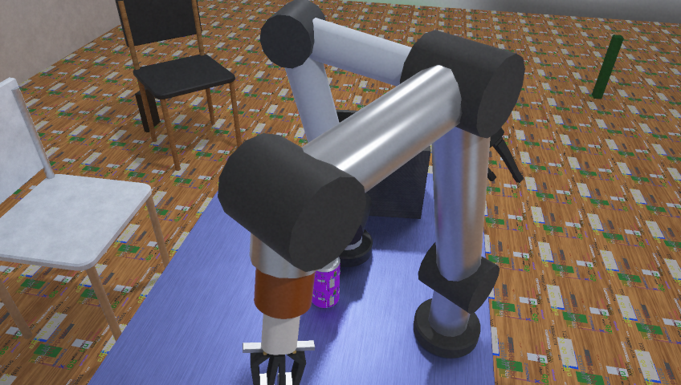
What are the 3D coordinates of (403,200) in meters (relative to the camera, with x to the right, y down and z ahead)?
(0.170, 0.023, 1.304)

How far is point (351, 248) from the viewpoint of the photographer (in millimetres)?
1180

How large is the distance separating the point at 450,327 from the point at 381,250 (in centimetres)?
31.6

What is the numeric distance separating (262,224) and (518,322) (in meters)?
1.684

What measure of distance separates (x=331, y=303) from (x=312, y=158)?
0.655m

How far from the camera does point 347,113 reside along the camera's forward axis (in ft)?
4.491

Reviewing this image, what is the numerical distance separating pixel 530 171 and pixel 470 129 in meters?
2.346

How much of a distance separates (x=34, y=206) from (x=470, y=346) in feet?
5.004

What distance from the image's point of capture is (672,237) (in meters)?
2.302

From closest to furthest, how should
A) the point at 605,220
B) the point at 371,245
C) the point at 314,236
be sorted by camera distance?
the point at 314,236
the point at 371,245
the point at 605,220

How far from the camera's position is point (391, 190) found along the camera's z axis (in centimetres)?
128.7

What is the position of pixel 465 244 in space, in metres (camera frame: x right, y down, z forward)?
(0.205, 0.085, 0.793)

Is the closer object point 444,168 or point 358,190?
point 358,190

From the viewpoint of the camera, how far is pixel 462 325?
3.171ft

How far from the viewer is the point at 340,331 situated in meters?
1.029

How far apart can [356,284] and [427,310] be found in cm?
18.5

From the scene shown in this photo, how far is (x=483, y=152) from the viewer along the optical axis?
655mm

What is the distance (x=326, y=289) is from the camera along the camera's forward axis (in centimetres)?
104.0

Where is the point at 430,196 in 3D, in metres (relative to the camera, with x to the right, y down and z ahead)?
(0.265, 0.013, 1.419)

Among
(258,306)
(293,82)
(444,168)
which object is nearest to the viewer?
(258,306)

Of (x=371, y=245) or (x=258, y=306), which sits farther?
(x=371, y=245)

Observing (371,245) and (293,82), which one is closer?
(293,82)

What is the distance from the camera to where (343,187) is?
0.458 metres
